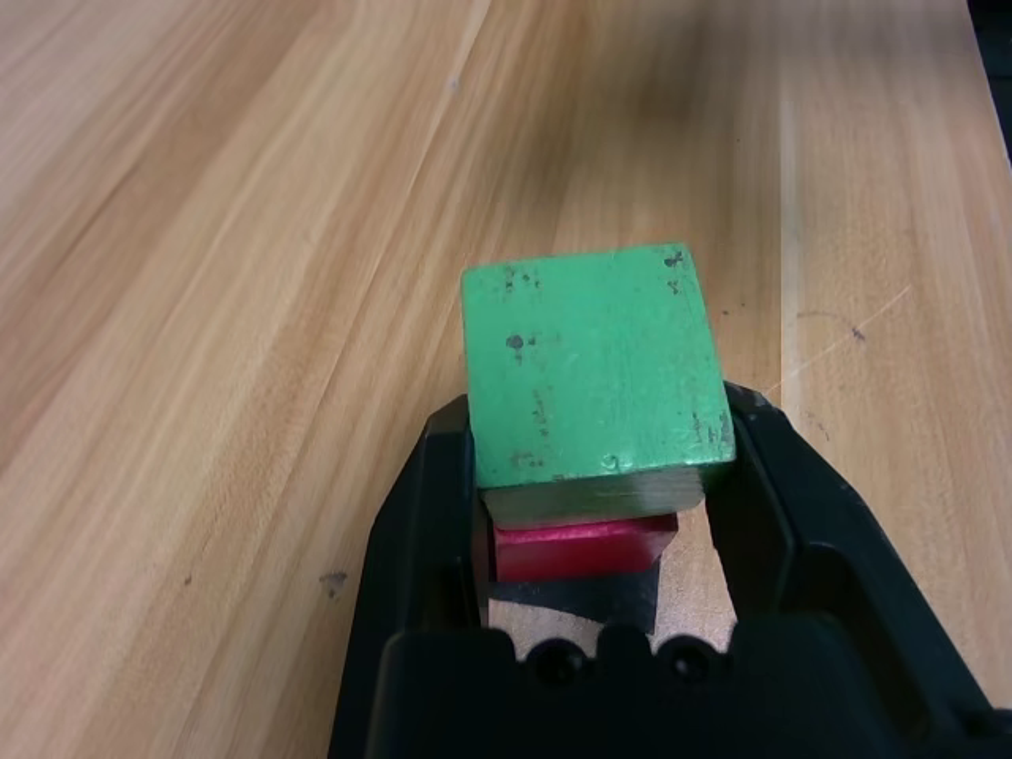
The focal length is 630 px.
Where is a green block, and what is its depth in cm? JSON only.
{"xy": [603, 419], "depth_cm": 10.2}
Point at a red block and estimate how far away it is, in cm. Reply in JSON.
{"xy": [620, 546], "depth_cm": 13.5}
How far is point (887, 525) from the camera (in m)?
0.173
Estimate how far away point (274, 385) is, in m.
0.189
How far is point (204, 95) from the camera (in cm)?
25.1
